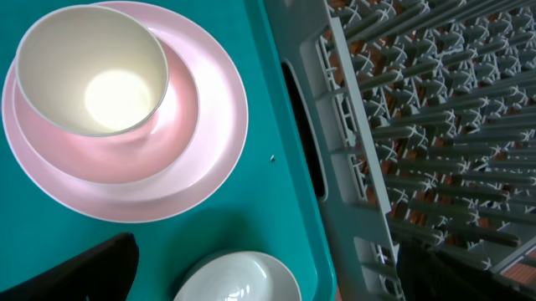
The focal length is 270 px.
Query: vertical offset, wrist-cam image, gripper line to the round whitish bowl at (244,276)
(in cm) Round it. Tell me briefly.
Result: Target offset 16 cm down.
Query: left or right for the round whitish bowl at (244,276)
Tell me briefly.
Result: Left, I think.
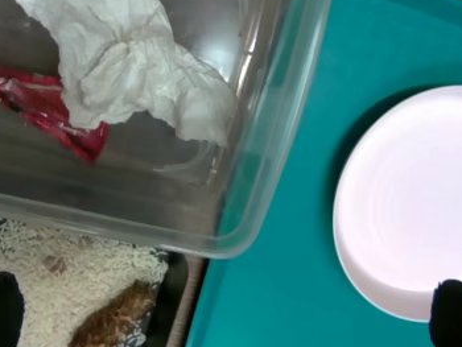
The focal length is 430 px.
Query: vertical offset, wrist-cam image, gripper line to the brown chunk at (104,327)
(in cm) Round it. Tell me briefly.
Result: Target offset 18 cm down.
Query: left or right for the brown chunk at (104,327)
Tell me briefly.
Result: Left, I think.
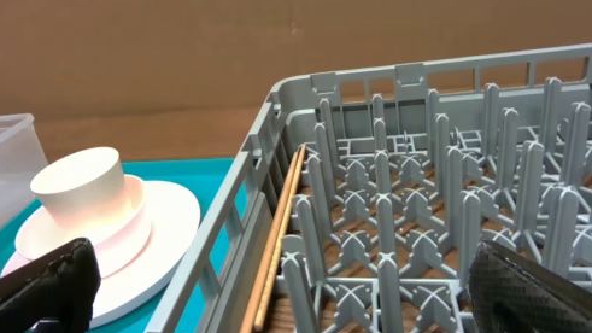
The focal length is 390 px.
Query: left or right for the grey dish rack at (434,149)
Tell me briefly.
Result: Right, I think.
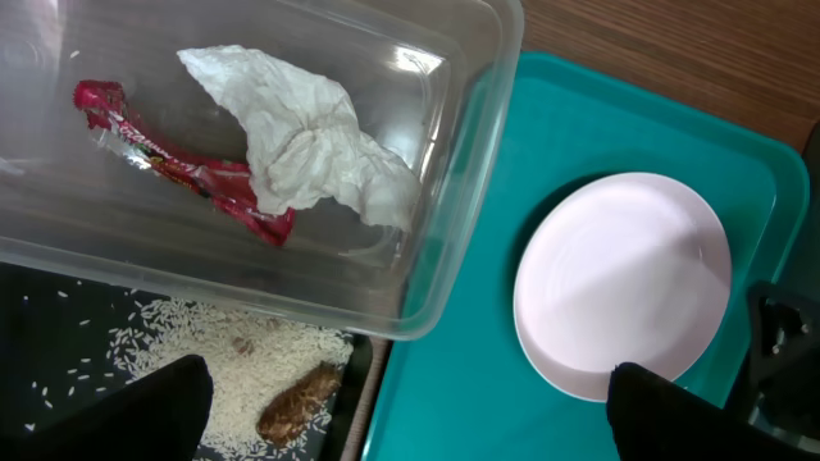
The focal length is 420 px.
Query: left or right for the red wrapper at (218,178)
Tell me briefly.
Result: Left, I think.
